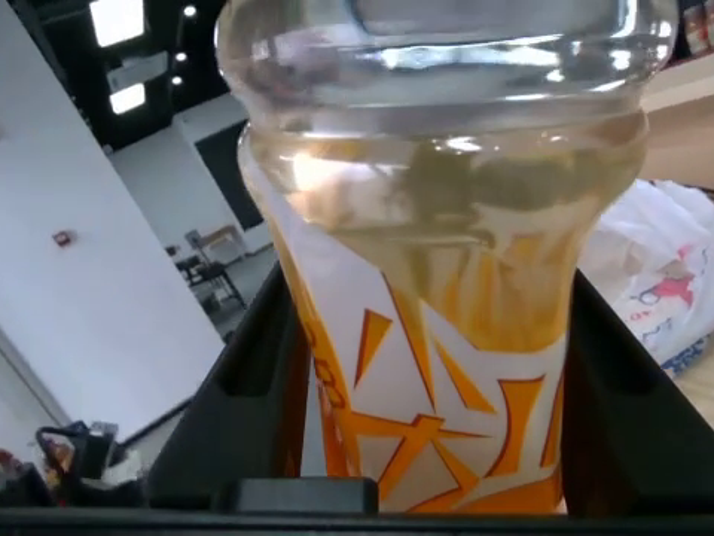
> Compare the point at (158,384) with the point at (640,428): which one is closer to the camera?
point at (640,428)
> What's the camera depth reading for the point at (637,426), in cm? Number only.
7.2
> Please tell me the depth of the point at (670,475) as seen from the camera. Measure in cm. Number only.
6.4
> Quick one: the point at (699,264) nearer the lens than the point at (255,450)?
No.
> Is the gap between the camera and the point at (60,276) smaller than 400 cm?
Yes.
